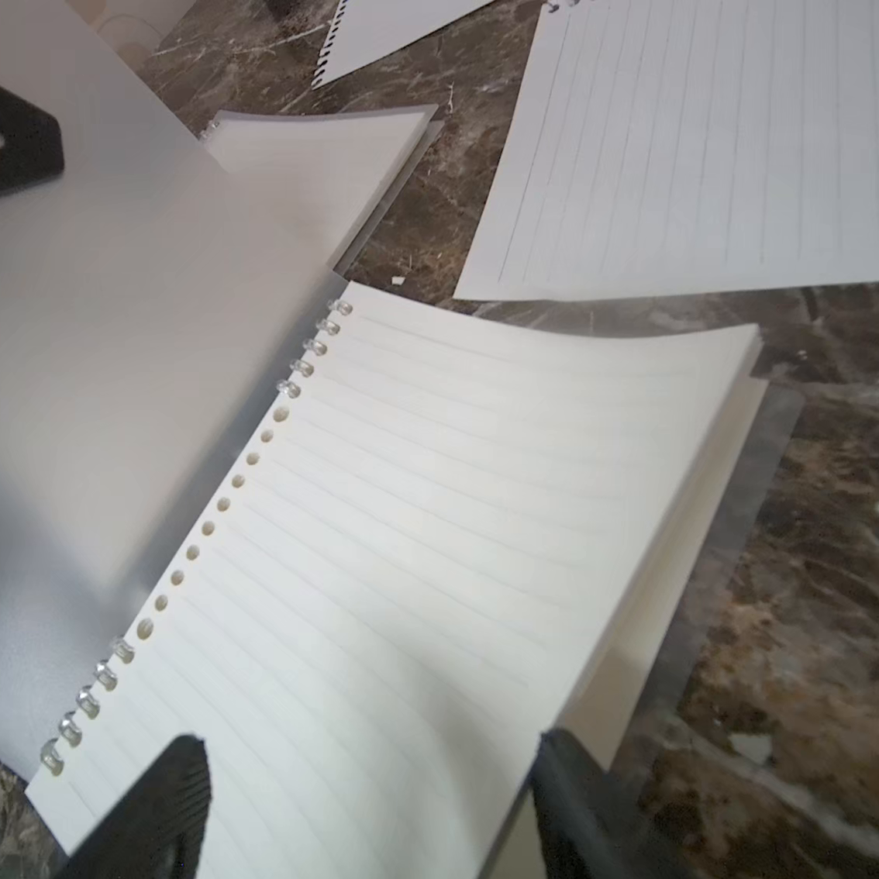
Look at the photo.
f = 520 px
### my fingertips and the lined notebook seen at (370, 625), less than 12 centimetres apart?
Yes.

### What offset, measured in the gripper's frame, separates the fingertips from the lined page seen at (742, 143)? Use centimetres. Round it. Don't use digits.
Twelve centimetres to the right / ten centimetres up / fourteen centimetres forward.

